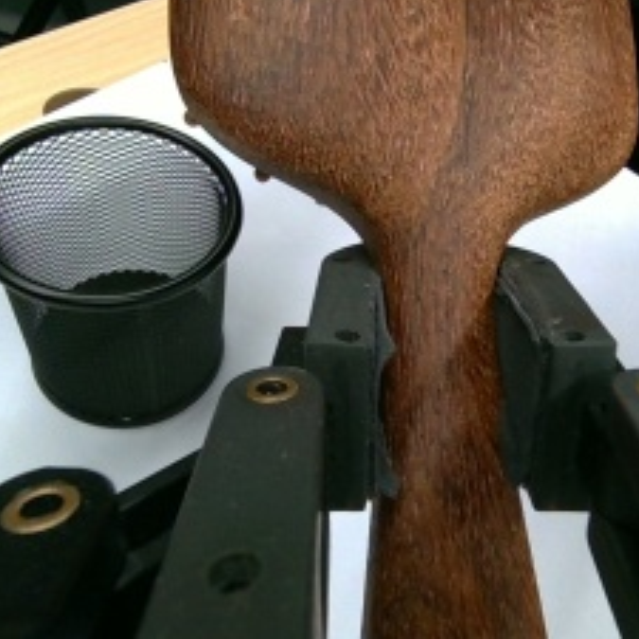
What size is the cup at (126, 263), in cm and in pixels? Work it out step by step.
Actual size ≈ 12.5 cm
Opposite edges: (55, 122), (194, 399)
Apparent size = √((194 − 55)² + (399 − 122)²) = 310 px
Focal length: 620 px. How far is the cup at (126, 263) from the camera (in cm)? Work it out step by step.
Depth = focal length × actual size ÷ apparent size = 620 × 12.5 ÷ 310 = 25.0 cm
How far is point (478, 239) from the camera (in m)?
0.098
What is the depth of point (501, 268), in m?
0.102
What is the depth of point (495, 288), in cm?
9.9
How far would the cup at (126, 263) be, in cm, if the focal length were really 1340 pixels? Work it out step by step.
Depth = focal length × actual size ÷ apparent size = 1340 × 12.5 ÷ 310 = 54.0 cm
